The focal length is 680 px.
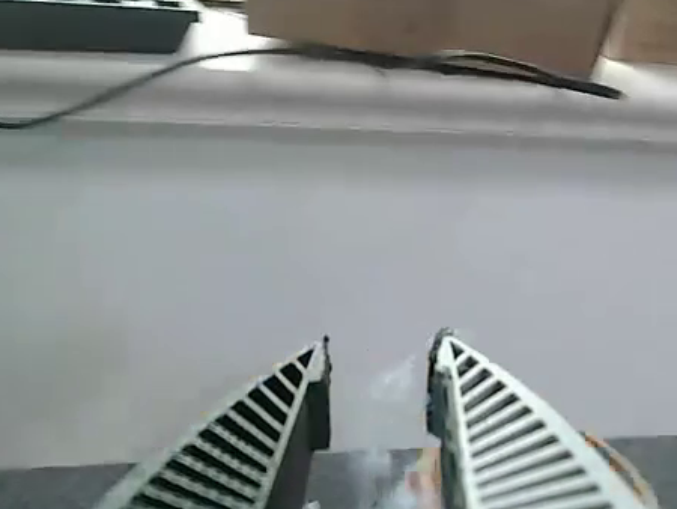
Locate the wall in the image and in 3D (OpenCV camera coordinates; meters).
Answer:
[369,240], at (0.018, -0.008, 0.402)

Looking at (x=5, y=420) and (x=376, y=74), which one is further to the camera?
(x=5, y=420)

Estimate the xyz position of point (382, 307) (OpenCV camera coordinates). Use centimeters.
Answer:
(2.8, 3.3, 42.4)

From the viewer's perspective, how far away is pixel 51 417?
0.427 metres

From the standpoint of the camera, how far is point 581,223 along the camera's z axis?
418mm

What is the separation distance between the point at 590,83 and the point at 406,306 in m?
0.169

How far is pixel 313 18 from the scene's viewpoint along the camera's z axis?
333 mm

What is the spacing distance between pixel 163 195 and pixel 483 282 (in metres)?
0.200

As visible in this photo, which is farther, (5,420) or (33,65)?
(5,420)

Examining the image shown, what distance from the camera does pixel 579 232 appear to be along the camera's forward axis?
0.420m

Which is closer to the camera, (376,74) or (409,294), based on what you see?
(376,74)

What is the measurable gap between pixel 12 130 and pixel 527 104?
263 millimetres

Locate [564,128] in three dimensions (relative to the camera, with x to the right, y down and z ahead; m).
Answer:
(0.126, -0.070, 0.374)

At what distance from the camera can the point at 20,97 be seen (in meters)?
0.328

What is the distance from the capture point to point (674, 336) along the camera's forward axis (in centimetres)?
46.9

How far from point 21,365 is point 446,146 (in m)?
0.278

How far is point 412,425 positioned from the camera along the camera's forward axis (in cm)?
46.9

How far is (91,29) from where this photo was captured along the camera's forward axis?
0.319 meters
